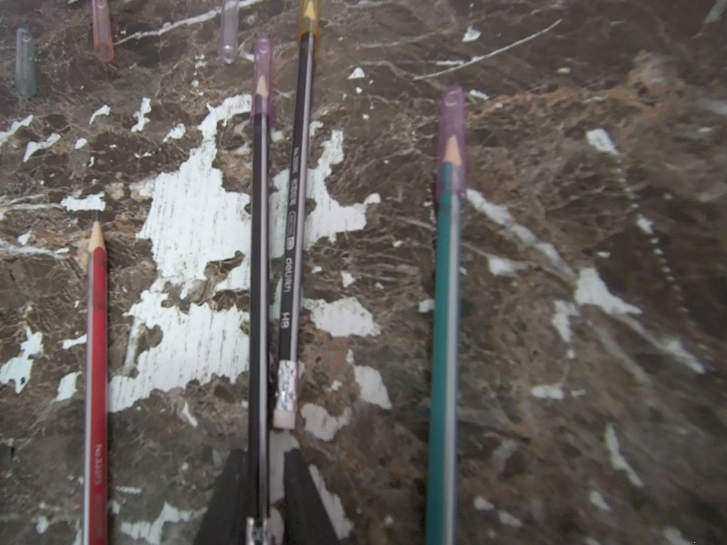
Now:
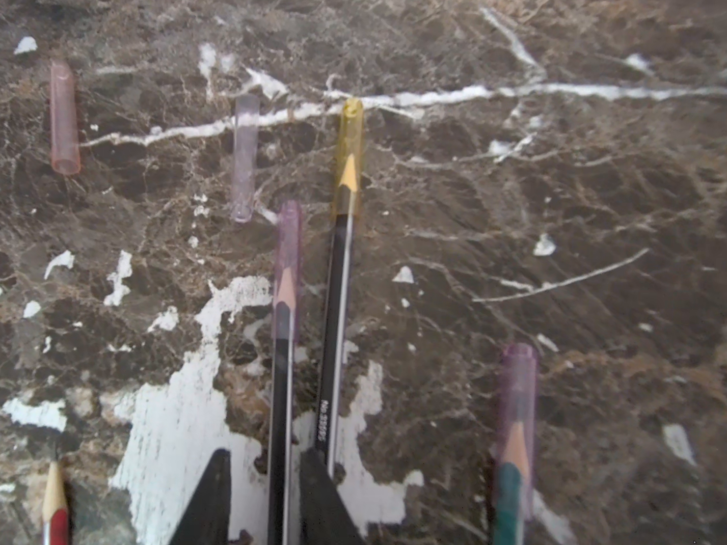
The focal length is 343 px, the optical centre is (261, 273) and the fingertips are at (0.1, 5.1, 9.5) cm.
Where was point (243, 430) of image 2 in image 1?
[236, 189]
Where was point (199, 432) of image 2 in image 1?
[203, 195]
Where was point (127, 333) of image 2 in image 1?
[148, 145]
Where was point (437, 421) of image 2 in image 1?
[389, 159]
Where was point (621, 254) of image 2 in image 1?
[538, 27]
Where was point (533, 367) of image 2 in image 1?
[461, 99]
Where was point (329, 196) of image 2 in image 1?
[296, 37]
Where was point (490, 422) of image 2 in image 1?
[433, 153]
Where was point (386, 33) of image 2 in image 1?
out of view
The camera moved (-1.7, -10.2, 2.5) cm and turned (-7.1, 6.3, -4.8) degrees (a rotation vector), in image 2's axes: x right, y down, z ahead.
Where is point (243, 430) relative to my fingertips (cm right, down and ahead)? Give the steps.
In image 1: (236, 189)
Lens distortion: small
With the camera's turn undone = (236, 189) rotated by (7.1, -6.3, 4.8) degrees = (205, 137)
Parallax in y = 137 - 430 = -293 px
Pixels from centre = 137 - 273 = -136 px
Depth = (focal length * move down - pixels from centre * move ahead) / parallax = (343 * (-10.2) - (-136) * 2.5) / (-293) = (-3498.6 - (-340)) / (-293) = -3158.6 / (-293) = 10.8 cm
Right of the camera: about -0.5 cm
Down from the camera: about 4.6 cm
Offset = (right, down, depth) - fingertips = (-0.5, 4.6, 10.8) - (0.1, 5.1, 9.5) = (-0.6, -0.5, 1.3) cm
Between the fingers? maybe
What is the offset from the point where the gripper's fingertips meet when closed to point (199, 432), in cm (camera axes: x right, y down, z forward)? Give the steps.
In image 1: (203, 195)
Lens distortion: small
With the camera's turn undone = (203, 195) rotated by (7.1, -6.3, 4.8) degrees = (169, 140)
Parallax in y = 140 - 432 = -292 px
Pixels from centre = 140 - 273 = -133 px
Depth = (focal length * move down - pixels from centre * move ahead) / parallax = (343 * (-10.2) - (-133) * 2.5) / (-292) = (-3498.6 - (-332.5)) / (-292) = -3166.1 / (-292) = 10.8 cm
Right of the camera: about -2.0 cm
Down from the camera: about 4.7 cm
Offset = (right, down, depth) - fingertips = (-2.0, 4.7, 10.8) - (0.1, 5.1, 9.5) = (-2.1, -0.4, 1.3) cm
Between the fingers? maybe
